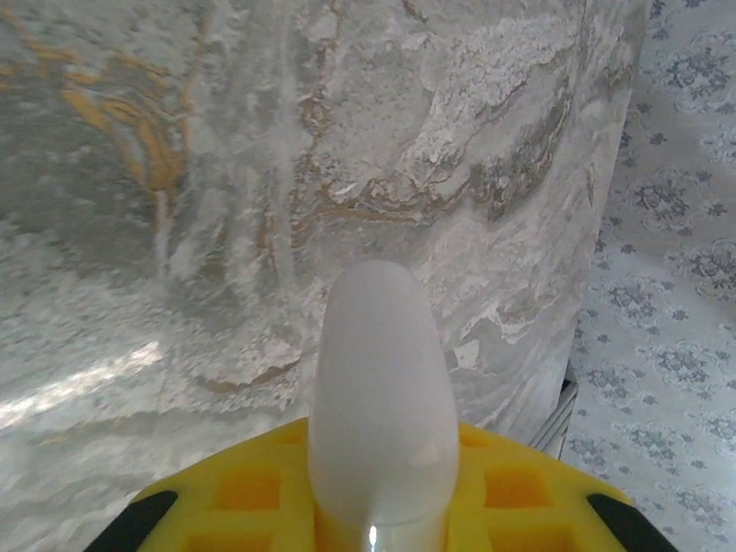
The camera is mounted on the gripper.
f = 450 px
Q: Q: distance between the spot at pixel x=171, y=22 and the spot at pixel x=519, y=496 (centimeters)? No need to be exact.
A: My estimate is 12 centimetres.
Q: Of the two, the spot at pixel x=519, y=496 and the spot at pixel x=403, y=215, which is closest to the camera?
A: Should be the spot at pixel x=519, y=496.
Q: How far would I have to move to get from the spot at pixel x=403, y=215 to the spot at pixel x=74, y=496 in a straight line (centimeters)? No need to be exact.
A: They're about 14 centimetres apart.
